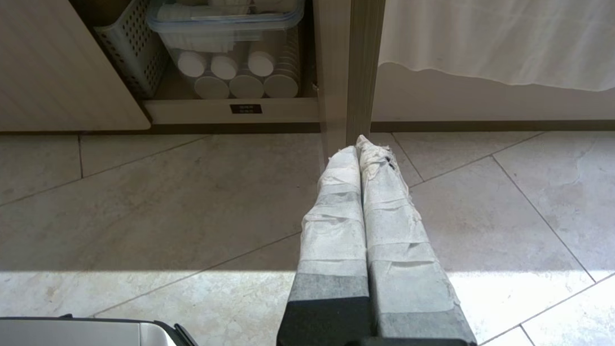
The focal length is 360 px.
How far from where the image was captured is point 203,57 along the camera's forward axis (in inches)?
30.76

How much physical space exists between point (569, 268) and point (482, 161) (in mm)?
287

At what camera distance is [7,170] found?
36.01 inches

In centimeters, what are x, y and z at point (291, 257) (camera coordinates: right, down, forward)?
(-3.2, 17.3, 75.1)

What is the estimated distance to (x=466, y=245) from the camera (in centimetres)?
73.5

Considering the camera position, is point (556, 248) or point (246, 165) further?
point (246, 165)

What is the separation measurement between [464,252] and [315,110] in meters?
0.447

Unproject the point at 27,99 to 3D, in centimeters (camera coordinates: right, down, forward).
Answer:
(-59.9, -15.7, 81.2)

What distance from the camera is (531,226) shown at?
745mm

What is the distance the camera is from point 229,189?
0.851 metres

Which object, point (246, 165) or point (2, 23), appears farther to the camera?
point (246, 165)

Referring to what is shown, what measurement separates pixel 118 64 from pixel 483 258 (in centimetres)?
87.6

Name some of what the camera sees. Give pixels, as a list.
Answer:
- open door (364, 55)

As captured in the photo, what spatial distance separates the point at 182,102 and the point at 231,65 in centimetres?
14.8

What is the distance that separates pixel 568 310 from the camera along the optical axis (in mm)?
650

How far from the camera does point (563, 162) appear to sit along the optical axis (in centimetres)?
82.5

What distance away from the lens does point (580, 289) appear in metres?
0.668
